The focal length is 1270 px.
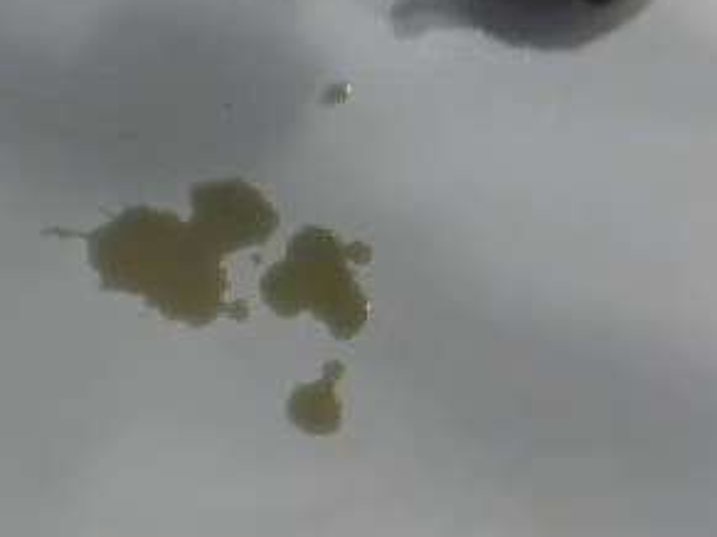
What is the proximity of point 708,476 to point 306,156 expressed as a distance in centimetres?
15.6

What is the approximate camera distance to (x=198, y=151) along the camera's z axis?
361mm

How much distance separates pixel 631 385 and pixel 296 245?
111 mm

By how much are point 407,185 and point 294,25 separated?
57mm

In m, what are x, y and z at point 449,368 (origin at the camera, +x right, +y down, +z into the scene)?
(0.027, 0.029, 0.370)

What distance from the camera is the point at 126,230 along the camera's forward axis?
0.354 meters

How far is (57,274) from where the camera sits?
1.142 ft

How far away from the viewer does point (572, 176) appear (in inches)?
15.27

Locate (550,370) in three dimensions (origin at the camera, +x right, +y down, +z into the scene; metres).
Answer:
(0.057, 0.031, 0.378)

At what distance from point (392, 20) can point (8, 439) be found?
0.532ft

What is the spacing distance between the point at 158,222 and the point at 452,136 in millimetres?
91

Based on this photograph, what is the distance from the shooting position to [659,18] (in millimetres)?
402

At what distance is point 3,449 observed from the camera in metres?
0.339

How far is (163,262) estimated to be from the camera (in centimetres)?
35.5

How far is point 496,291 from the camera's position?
37.7 centimetres

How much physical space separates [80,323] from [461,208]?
11.5 cm

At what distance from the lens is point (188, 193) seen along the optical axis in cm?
35.9

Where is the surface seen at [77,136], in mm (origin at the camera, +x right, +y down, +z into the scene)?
(-77, -36, 354)
